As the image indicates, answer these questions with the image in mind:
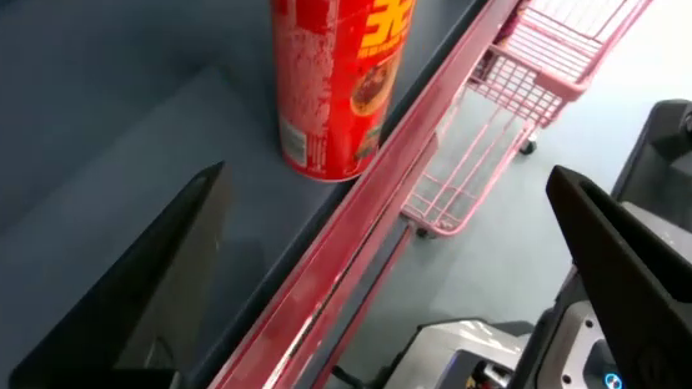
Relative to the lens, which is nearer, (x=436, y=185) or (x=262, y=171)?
(x=262, y=171)

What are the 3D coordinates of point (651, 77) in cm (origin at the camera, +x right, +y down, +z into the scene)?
(128.3, -49.1, 164.3)

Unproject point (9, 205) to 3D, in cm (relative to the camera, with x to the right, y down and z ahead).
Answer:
(-19.0, 0.6, 23.5)

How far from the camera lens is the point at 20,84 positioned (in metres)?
0.276

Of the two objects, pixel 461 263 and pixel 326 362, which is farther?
pixel 461 263

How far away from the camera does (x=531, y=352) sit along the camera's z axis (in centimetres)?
40.0

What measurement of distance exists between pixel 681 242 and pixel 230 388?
449 millimetres

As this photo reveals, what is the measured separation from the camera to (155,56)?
297 millimetres

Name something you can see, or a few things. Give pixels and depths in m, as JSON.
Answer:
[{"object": "red can", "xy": [336, 66], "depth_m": 0.188}]

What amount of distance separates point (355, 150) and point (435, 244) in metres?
1.063

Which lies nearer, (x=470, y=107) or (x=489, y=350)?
(x=489, y=350)

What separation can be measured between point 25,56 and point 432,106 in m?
0.292

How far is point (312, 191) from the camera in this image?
0.254m

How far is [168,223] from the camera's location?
0.097m

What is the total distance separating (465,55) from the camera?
13.69 inches

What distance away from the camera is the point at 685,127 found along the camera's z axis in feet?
1.537

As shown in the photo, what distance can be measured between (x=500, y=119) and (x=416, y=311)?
2.565 ft

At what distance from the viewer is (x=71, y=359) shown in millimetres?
68
